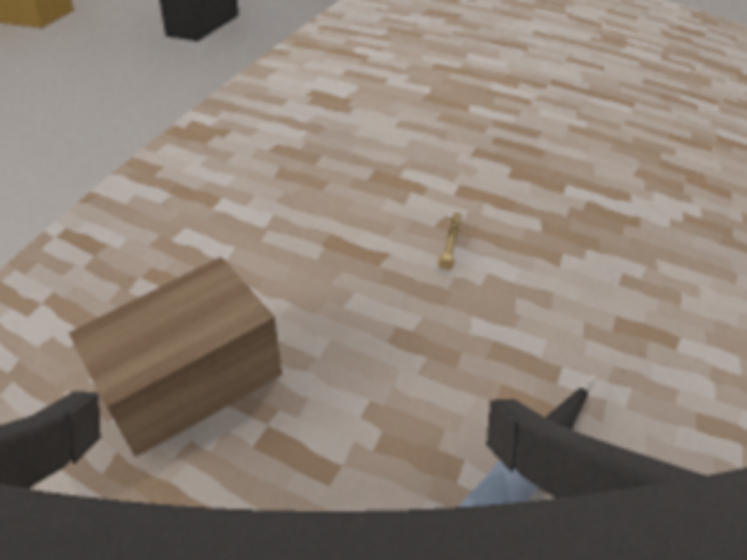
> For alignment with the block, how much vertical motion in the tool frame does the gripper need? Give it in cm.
Up 1.6 cm
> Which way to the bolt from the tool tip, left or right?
Right
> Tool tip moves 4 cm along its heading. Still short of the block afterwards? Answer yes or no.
No
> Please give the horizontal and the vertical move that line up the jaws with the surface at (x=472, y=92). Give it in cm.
Right 10.7 cm / up 13.8 cm
